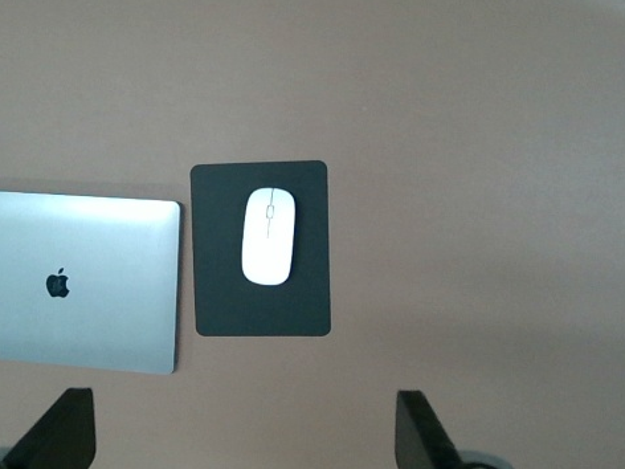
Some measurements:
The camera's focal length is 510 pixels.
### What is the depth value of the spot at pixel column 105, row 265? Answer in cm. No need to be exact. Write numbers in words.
sixty-one centimetres

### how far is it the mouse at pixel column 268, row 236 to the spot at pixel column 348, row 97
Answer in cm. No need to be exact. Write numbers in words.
nineteen centimetres

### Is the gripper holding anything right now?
No, it isn't holding anything.

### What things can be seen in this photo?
A closed silver laptop, a white mouse on a dark mouse pad, and two dark gripper fingers are in view above a plain tan surface.

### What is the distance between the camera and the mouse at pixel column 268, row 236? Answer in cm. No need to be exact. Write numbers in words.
sixty centimetres

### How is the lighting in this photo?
The lighting is soft and somewhat dim, with a bright sheen on the laptop lid.

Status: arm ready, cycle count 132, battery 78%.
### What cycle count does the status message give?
132 cycles

